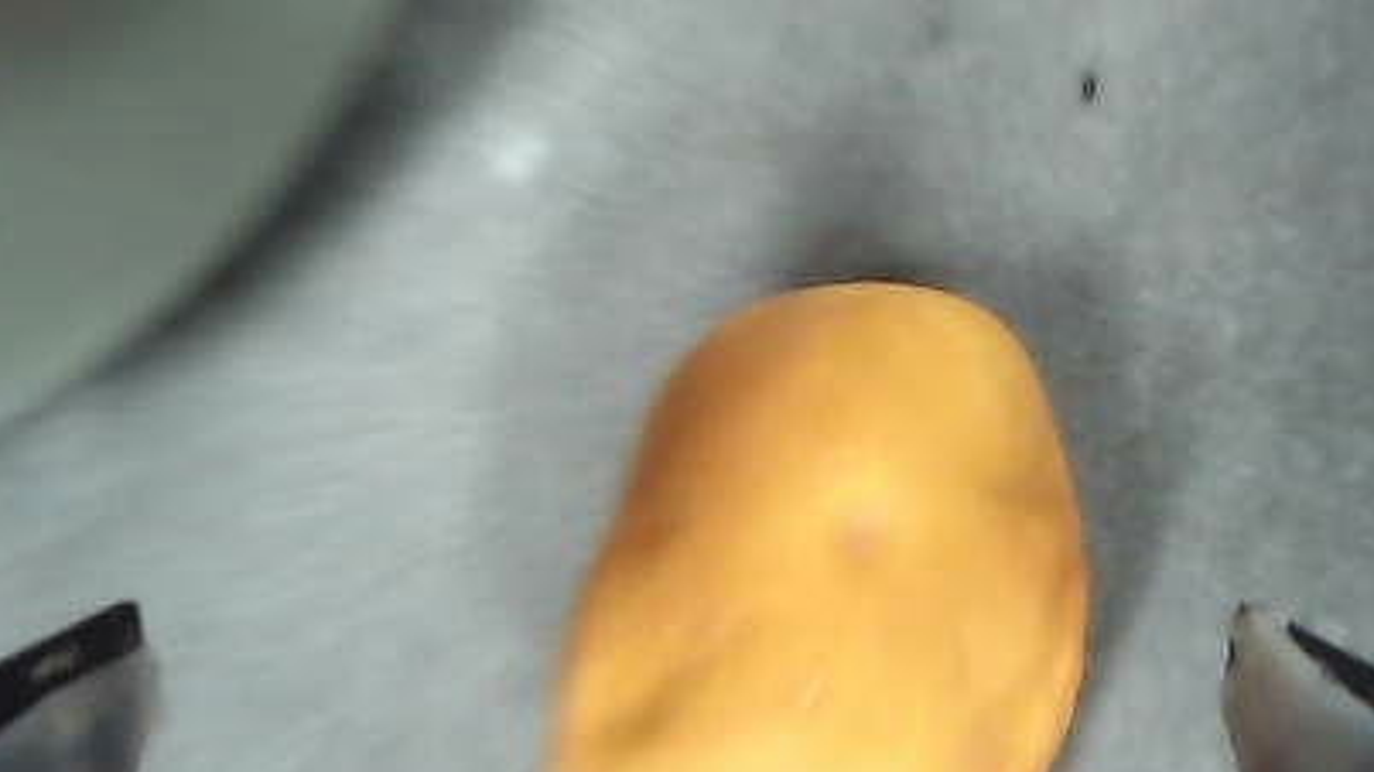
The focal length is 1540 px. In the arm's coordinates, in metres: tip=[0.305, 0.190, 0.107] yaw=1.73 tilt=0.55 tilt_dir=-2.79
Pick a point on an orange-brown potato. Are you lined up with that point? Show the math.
Orange-brown potato: pixel (825, 643)
Spot straight below the gripper: (733, 636)
Offset right in the picture: about 0.010 m
Offset up in the picture: about -0.001 m
Picture right, in the arm's axes = (cos(yaw), sin(yaw)) = (cos(1.73), sin(1.73)) = (-0.159, 0.987)
Picture up, in the arm's axes = (-sin(yaw), cos(yaw)) = (-0.987, -0.159)
Move = offset right * picture right + offset up * picture up = 0.010 * (-0.159, 0.987) + (-0.001) * (-0.987, -0.159) = (-0.001, 0.010) m
Goal = tip + move = (0.305, 0.190) + (-0.001, 0.010) = (0.304, 0.200) m
Distance to move = sqrt((-0.001)^2 + 0.010^2) = 0.010 m
Lined up (within 0.02 m)? 0.010 < 0.02, so yes
